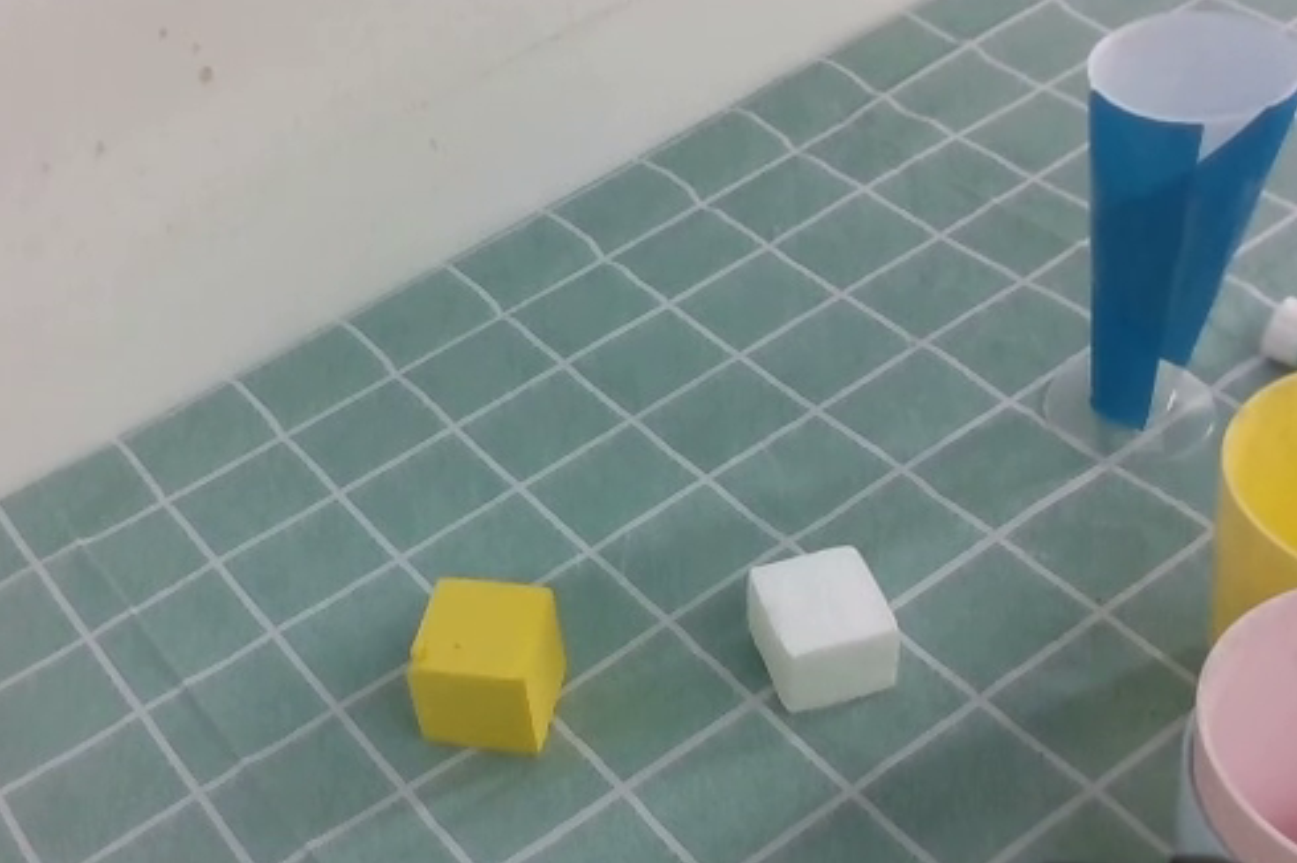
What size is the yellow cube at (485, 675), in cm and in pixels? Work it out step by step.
Physical span ≈ 4.9 cm
Endpoints: (479, 748), (495, 582)
Span in the image = sqrt((495 - 479)^2 + (748 - 582)^2) = 167 px
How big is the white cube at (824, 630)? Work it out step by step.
Physical span ≈ 4.4 cm
Endpoints: (804, 554), (843, 700)
Span in the image = sqrt((843 - 804)^2 + (700 - 554)^2) = 151 px
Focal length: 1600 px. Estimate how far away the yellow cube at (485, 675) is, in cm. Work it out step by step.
Depth = focal length * physical span / span in the image = 1600 * 4.9 / 167 = 46.9 cm
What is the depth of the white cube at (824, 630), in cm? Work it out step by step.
Depth = focal length * physical span / span in the image = 1600 * 4.4 / 151 = 46.6 cm
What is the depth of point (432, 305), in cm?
64.1
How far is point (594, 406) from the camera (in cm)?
58.4
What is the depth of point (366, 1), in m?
0.58
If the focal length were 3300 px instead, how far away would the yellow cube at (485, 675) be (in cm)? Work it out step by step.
Depth = focal length * physical span / span in the image = 3300 * 4.9 / 167 = 96.8 cm
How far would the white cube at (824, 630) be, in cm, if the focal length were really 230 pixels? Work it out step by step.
Depth = focal length * physical span / span in the image = 230 * 4.4 / 151 = 6.7 cm
